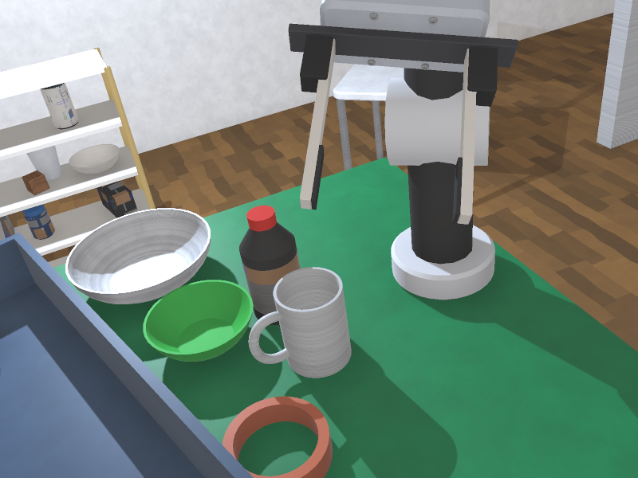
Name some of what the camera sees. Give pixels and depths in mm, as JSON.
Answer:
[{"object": "bowl", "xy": [198, 320], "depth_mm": 734}]

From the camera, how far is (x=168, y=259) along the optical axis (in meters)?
0.84

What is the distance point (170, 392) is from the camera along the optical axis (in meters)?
0.55

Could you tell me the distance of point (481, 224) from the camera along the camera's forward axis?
2.21 m

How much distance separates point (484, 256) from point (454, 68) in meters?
0.35

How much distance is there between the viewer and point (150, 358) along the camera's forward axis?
0.70 m

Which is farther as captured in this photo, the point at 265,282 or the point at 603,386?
the point at 265,282

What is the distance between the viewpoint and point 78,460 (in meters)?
0.59

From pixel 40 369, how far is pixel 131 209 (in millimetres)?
1285

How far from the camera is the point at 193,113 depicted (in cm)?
306.0

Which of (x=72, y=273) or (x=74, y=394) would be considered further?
(x=72, y=273)

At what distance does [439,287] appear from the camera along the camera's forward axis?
703 millimetres

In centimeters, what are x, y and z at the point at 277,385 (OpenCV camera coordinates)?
(-4.2, 14.8, 64.2)

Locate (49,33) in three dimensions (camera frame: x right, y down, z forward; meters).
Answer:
(-1.113, -0.852, 2.638)

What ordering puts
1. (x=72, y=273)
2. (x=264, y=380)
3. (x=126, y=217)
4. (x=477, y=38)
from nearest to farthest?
(x=477, y=38)
(x=264, y=380)
(x=72, y=273)
(x=126, y=217)

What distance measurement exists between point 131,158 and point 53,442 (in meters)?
1.39

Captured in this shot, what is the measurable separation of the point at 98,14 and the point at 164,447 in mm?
2503

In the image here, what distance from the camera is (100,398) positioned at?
65.4 cm
